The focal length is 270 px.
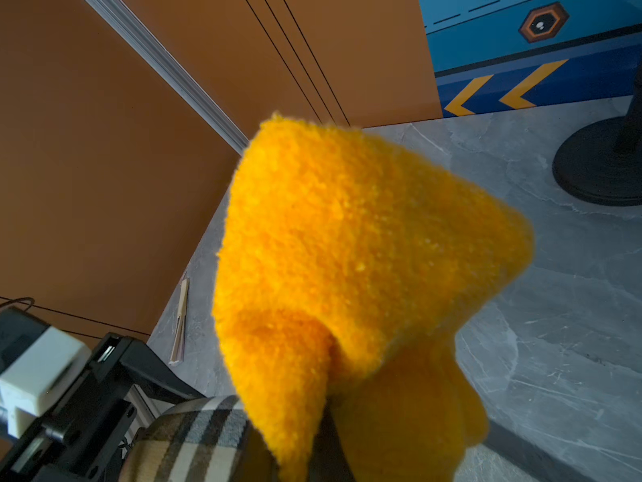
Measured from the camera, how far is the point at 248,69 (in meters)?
0.614

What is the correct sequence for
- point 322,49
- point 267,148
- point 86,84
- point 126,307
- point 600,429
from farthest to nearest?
point 126,307, point 86,84, point 322,49, point 600,429, point 267,148

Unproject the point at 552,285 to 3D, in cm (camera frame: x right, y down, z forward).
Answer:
(26.7, 4.8, 34.3)

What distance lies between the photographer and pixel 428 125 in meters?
0.536

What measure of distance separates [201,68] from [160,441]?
762 millimetres

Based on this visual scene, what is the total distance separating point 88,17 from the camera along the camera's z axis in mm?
543

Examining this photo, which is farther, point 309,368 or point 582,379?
point 582,379

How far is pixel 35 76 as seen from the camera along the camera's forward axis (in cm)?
49.2

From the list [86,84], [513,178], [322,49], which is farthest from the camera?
[86,84]

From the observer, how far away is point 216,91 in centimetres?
72.3

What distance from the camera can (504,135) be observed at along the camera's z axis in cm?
45.1

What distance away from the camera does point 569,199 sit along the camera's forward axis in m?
0.373

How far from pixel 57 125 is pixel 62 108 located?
37 mm

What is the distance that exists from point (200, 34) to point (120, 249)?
52.2 centimetres

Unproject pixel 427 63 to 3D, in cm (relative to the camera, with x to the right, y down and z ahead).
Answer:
(17.8, -28.0, 47.1)

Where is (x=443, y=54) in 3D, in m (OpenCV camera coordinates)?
(0.194, -0.280, 0.450)

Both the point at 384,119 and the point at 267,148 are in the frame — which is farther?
the point at 384,119

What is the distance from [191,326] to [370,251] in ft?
2.214

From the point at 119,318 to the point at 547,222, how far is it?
907mm

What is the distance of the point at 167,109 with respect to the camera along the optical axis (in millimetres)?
696

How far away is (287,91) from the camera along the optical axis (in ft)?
2.077

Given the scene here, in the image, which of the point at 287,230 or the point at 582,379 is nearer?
the point at 287,230
